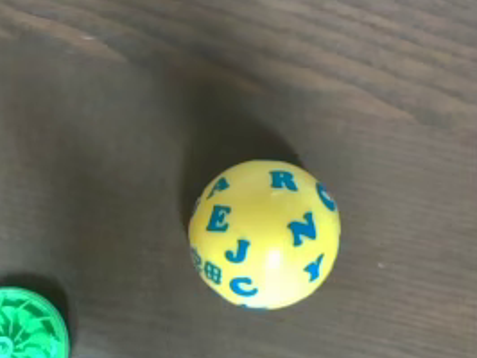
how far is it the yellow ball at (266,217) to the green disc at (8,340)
approximately 12.0cm
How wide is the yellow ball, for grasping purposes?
approximately 6.2cm
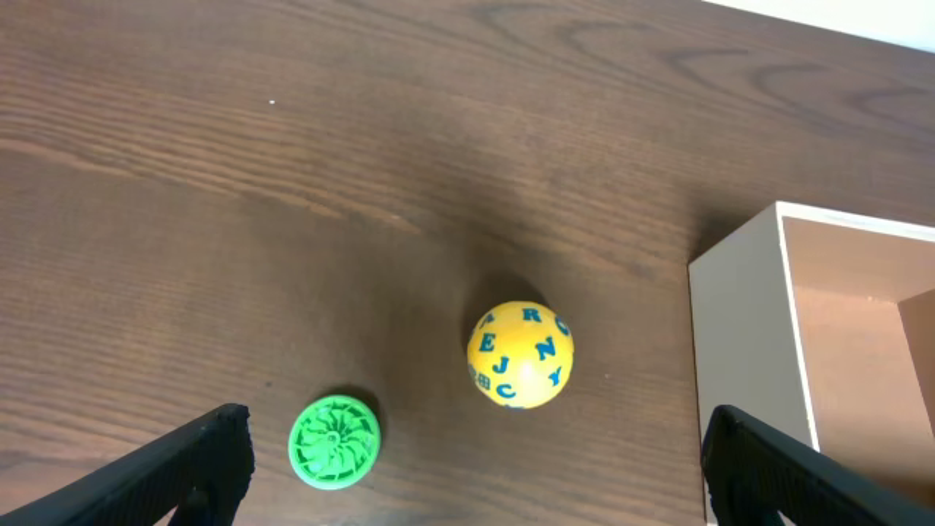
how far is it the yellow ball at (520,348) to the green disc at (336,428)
approximately 11.8cm
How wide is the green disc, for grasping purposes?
approximately 5.1cm
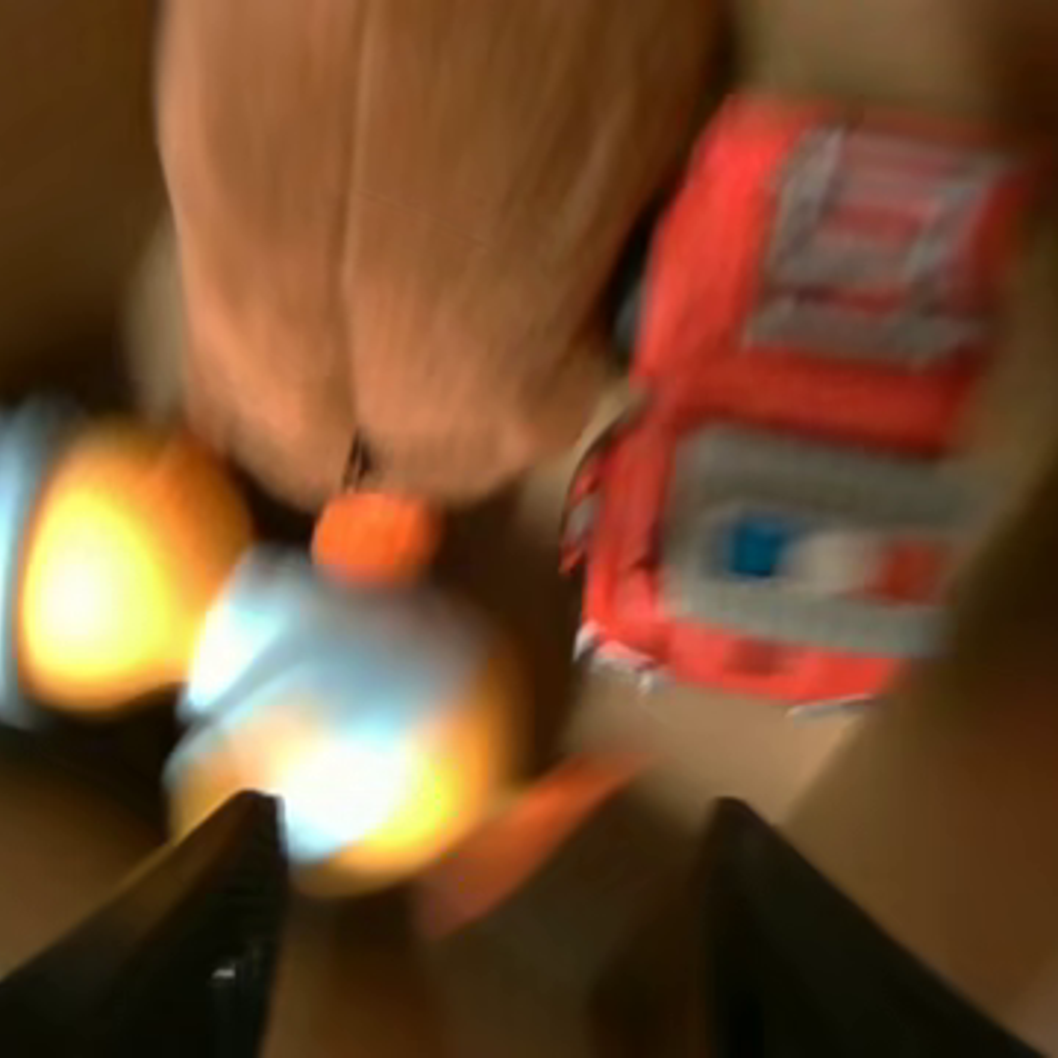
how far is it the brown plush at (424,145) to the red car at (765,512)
approximately 7.1cm
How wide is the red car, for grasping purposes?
approximately 4.8cm
